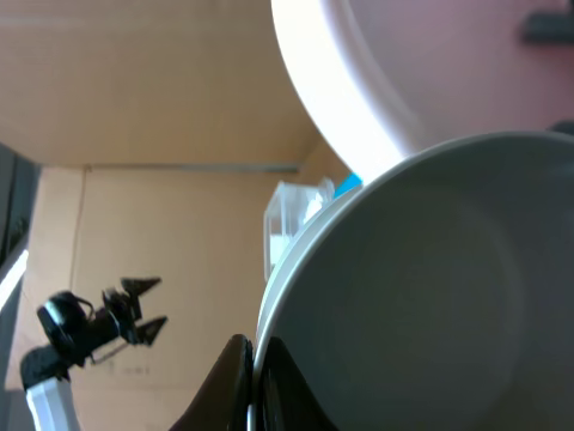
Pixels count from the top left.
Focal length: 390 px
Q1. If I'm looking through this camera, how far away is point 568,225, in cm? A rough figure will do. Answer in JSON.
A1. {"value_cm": 12}

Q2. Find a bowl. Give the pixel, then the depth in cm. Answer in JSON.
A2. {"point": [475, 289], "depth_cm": 13}

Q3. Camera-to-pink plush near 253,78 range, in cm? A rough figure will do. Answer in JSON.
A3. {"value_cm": null}

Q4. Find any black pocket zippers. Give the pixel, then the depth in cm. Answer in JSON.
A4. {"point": null, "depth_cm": null}

